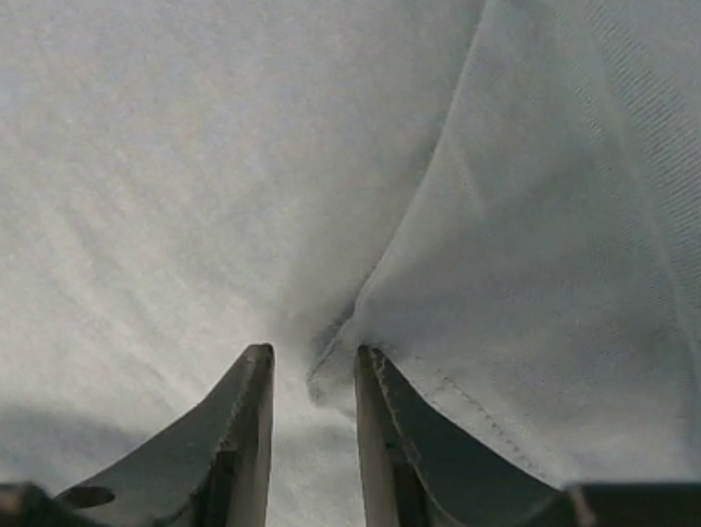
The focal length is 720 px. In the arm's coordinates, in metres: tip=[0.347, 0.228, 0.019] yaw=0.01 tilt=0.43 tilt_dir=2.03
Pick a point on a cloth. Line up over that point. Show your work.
Cloth: pixel (104, 106)
Where the gripper would land: (320, 337)
Offset right in the image ~ -0.042 m
Offset up in the image ~ 0.050 m
Image right, in the arm's axes = (cos(yaw), sin(yaw)) = (cos(0.01), sin(0.01)) = (1.000, 0.010)
Image up, in the arm's axes = (-sin(yaw), cos(yaw)) = (-0.010, 1.000)
Move = offset right * image right + offset up * image up = -0.042 * (1.000, 0.010) + 0.050 * (-0.010, 1.000) = (-0.043, 0.050) m
Target = tip + move = (0.347, 0.228) + (-0.043, 0.050) = (0.304, 0.278) m
Length of the move = sqrt((-0.043)**2 + 0.050**2) = 0.066 m
Lined up to begin with (within 0.02 m)? 0.066 >= 0.02, so no
